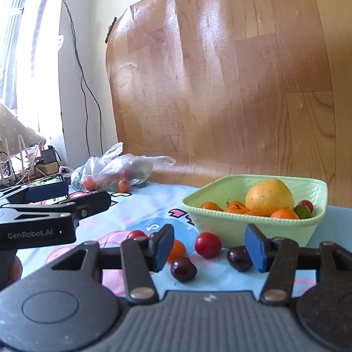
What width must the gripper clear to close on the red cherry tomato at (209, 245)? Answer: 3 cm.
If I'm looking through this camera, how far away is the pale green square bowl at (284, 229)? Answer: 20 cm.
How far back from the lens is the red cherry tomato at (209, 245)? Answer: 23 cm.
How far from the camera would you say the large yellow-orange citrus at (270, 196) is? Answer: 26 cm.
